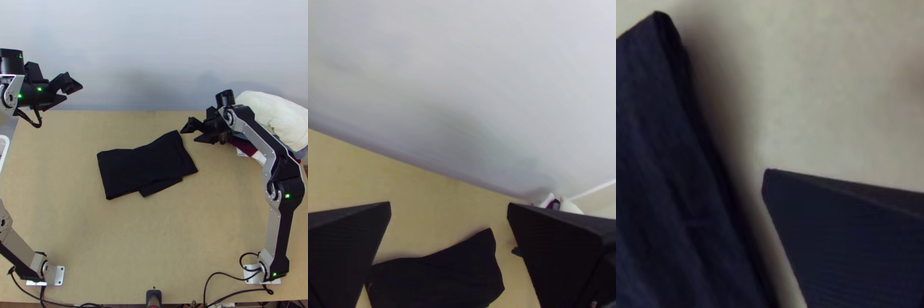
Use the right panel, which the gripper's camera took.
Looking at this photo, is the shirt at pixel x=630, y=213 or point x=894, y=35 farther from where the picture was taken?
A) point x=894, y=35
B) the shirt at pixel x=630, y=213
B) the shirt at pixel x=630, y=213
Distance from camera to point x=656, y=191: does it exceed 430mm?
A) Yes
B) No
B) No
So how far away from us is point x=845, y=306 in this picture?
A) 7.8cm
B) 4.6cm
A) 7.8cm
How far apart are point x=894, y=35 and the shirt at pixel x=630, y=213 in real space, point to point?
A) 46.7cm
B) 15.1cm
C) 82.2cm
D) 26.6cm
B) 15.1cm
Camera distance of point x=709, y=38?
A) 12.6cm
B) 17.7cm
B) 17.7cm
